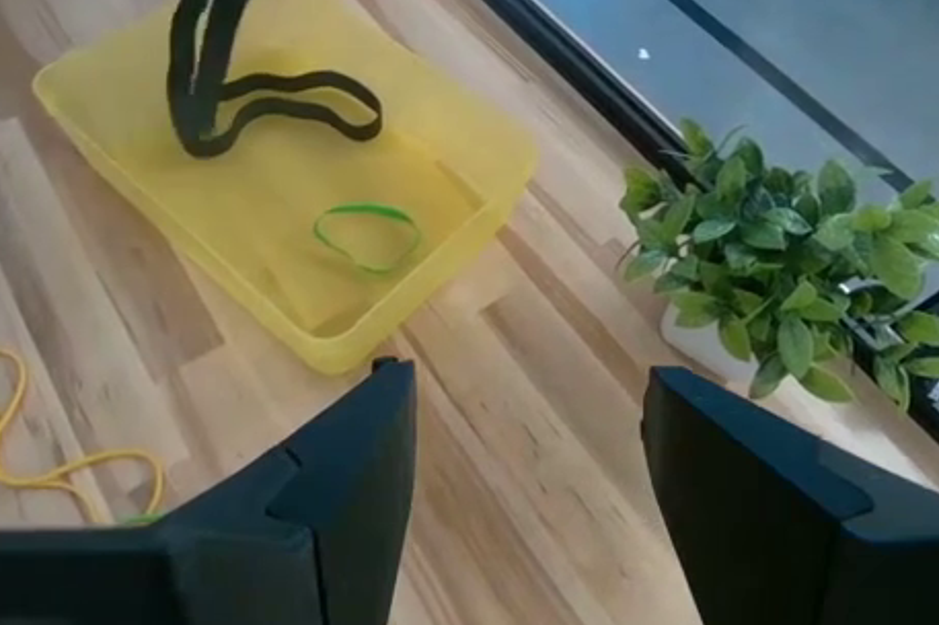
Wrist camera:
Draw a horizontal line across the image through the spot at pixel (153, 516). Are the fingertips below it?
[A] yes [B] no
[B]
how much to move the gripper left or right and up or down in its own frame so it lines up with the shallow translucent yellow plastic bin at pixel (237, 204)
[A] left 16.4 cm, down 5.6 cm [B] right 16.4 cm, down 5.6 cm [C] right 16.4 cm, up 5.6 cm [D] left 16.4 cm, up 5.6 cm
[A]
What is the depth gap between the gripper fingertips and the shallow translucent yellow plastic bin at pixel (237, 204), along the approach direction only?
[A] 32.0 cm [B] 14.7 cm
[A]
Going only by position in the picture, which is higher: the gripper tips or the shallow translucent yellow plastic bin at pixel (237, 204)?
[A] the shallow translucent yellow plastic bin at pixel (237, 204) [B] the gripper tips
[A]
